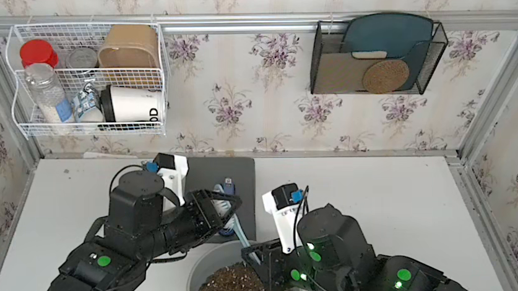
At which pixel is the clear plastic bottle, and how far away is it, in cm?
(46, 94), 92.5 cm
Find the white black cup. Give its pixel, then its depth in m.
(119, 104), 0.950 m
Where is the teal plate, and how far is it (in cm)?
(408, 42), 95.3 cm
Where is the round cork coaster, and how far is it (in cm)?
(381, 76), 98.7 cm
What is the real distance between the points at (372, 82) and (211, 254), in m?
0.53
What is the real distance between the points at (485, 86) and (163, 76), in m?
0.78
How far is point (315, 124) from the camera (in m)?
1.21
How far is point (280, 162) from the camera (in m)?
1.23
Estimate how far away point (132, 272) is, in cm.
54.2
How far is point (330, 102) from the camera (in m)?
1.16
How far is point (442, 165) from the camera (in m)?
1.21
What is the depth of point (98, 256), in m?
0.54
